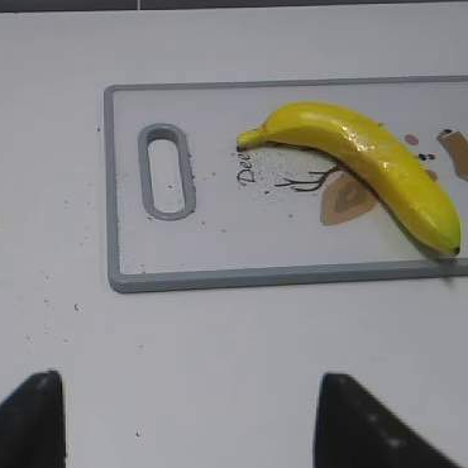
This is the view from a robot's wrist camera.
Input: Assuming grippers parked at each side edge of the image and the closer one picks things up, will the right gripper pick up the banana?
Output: yes
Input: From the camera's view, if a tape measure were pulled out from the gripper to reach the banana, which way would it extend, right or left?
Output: right
